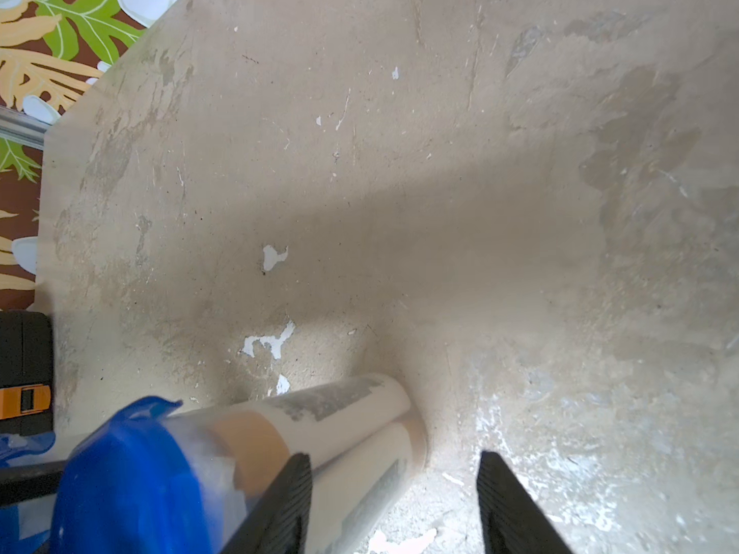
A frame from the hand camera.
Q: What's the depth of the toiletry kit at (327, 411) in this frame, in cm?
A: roughly 15.4cm
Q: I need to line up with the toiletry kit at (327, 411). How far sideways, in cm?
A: left by 2.9cm
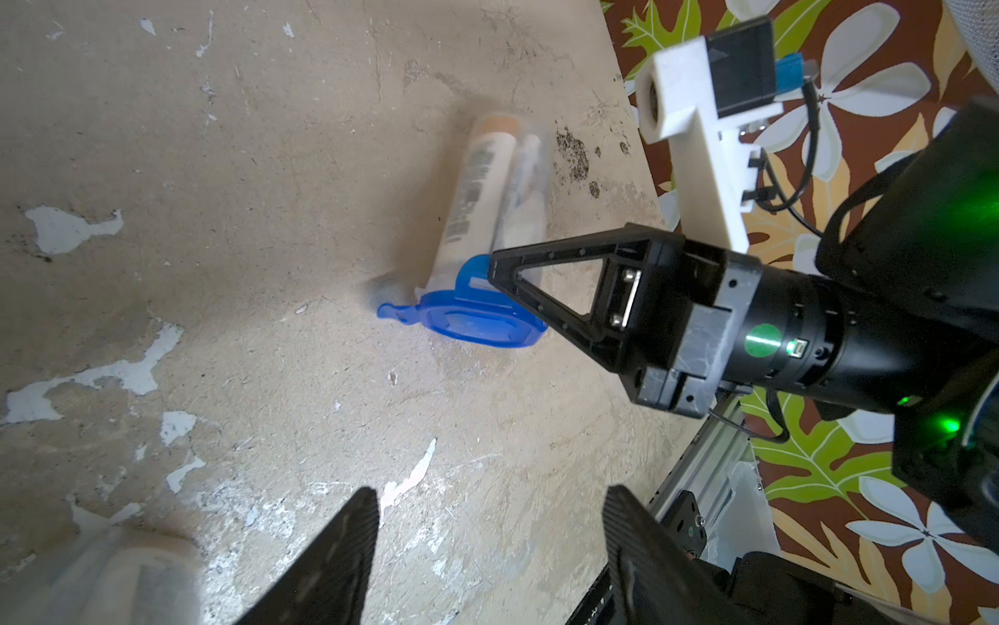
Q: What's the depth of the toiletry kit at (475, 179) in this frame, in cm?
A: roughly 23.8cm
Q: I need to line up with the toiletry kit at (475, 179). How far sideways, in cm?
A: left by 1.5cm
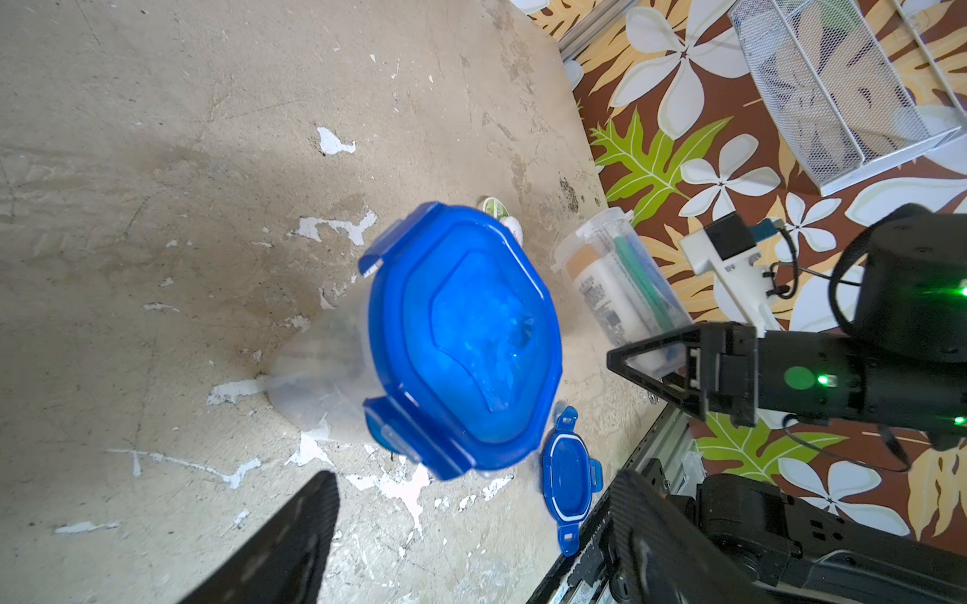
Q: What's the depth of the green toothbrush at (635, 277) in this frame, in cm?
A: roughly 30.0cm
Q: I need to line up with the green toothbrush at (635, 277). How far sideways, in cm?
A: right by 13.7cm
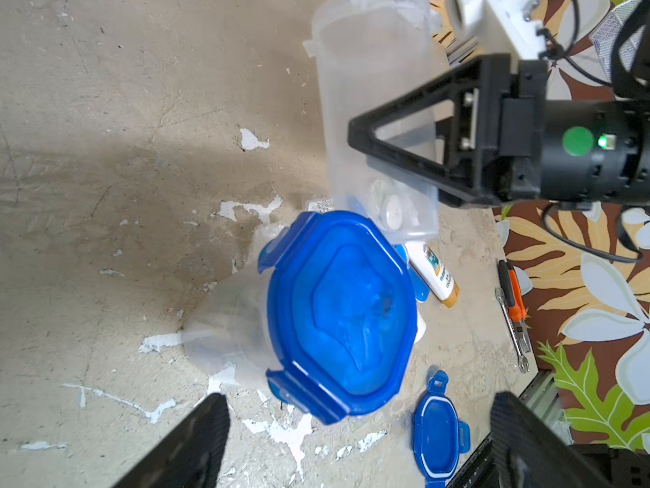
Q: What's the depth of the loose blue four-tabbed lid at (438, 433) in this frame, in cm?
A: roughly 37.2cm
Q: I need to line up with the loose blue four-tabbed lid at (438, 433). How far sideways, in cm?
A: right by 8.7cm
